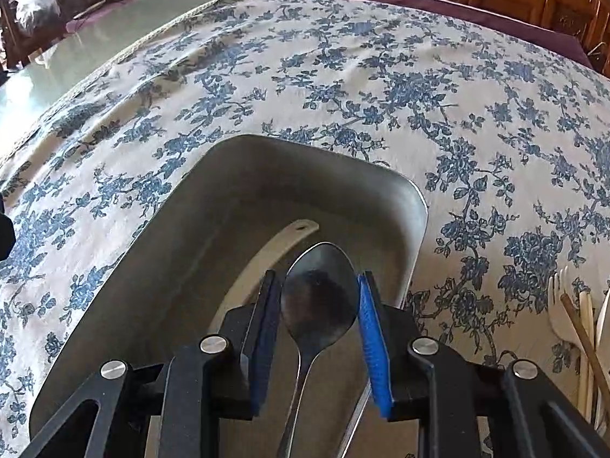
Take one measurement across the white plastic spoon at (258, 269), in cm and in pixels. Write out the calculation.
Actual size ≈ 8.0 cm
Edges: (216, 312), (309, 219)
Apparent size = √((309 - 216)² + (312 - 219)²) = 132 px
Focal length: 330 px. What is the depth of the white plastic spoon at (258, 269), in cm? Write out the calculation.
Depth = focal length × actual size / apparent size = 330 × 8.0 / 132 = 20.0 cm
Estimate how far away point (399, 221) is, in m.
0.177
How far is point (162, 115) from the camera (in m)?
0.299
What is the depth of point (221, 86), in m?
0.325
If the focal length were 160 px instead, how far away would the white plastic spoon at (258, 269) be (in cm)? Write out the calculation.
Depth = focal length × actual size / apparent size = 160 × 8.0 / 132 = 9.7 cm
